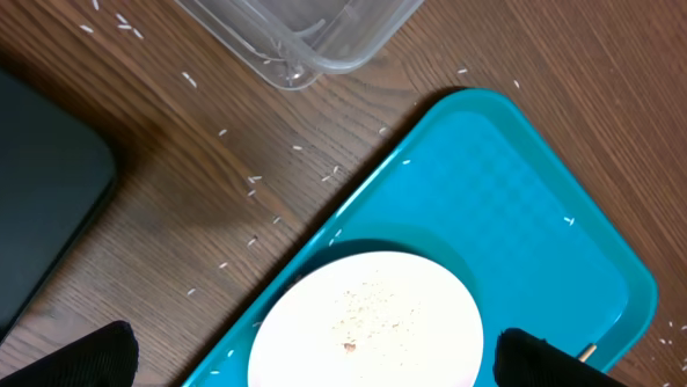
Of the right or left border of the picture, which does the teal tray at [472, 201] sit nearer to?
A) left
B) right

B

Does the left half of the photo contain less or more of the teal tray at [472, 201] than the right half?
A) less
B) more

A

